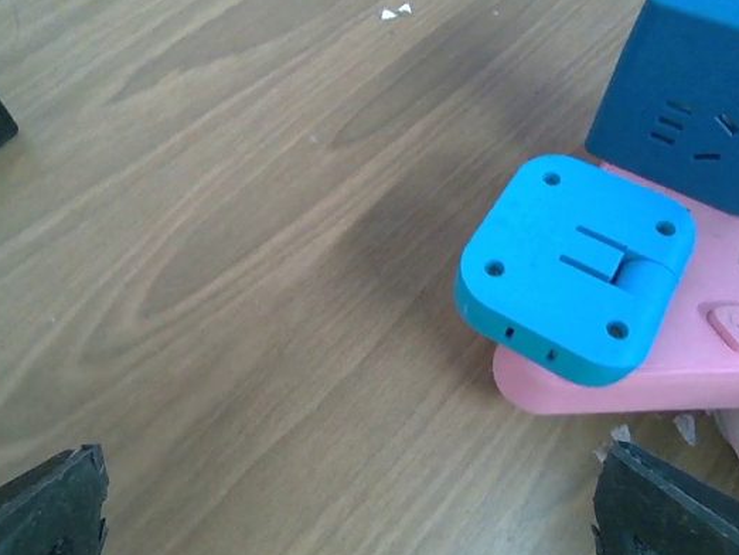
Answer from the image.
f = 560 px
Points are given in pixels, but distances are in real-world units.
Checking: how far is the spot at (x=235, y=374) from the spot at (x=53, y=375)? Round it.
=> about 0.06 meters
The spot at (x=43, y=46) is how far from the camera? Round it.
=> about 0.21 meters
Let me know whether the spot at (x=491, y=450) is farther from the camera than 0.3 meters.
=> nope
Distance between the spot at (x=432, y=108) and the spot at (x=491, y=450) please
Round it.
=> about 0.14 meters
Camera-to-spot at (x=227, y=27) range? Round it.
=> about 0.23 meters
What is the true 3D distance from the spot at (x=265, y=160) to the spot at (x=227, y=27)? Round it.
=> about 0.07 meters
